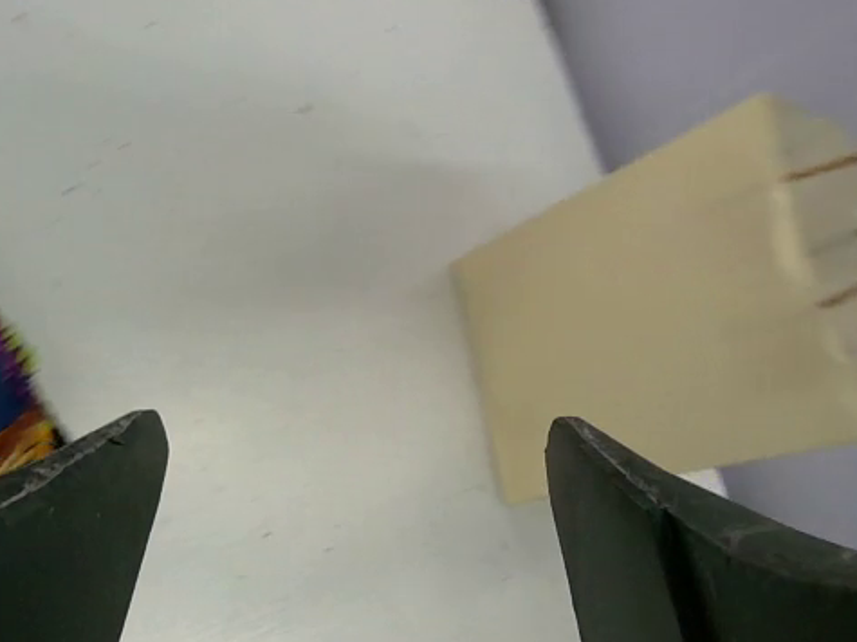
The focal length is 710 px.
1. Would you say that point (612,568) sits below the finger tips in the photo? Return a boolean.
True.
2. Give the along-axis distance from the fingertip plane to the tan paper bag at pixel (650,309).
0.225 m.
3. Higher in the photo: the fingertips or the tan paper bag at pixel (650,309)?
The tan paper bag at pixel (650,309).
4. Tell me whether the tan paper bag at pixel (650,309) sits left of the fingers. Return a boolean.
False
